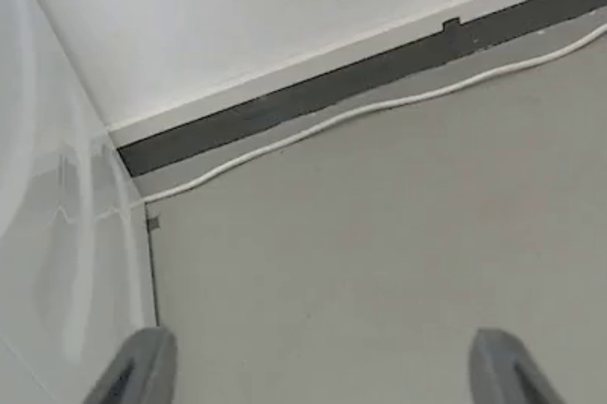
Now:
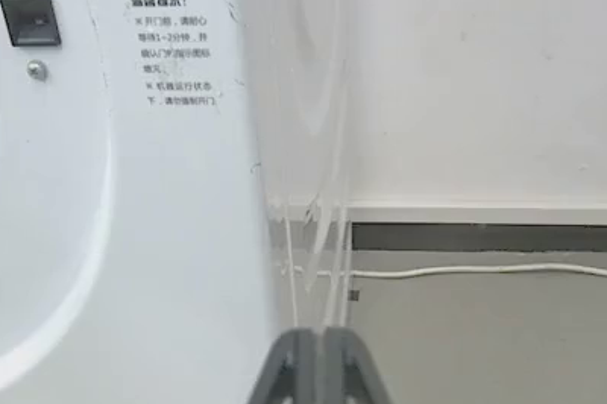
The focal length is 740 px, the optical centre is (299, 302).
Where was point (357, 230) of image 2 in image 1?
[126, 154]
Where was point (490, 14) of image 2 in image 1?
out of view
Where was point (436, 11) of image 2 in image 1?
out of view
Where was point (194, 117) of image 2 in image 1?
out of view
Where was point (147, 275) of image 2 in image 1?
out of view
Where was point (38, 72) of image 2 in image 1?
out of view
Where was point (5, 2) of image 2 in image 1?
out of view
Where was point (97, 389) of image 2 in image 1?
out of view
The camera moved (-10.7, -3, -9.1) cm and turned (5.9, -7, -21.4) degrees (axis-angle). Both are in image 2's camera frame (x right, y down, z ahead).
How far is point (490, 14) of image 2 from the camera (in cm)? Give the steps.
In image 1: out of view, so can't triangulate
Depth by eye: about 78.6 cm
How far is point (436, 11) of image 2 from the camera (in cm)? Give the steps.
In image 1: out of view, so can't triangulate
Depth by eye: about 79.1 cm
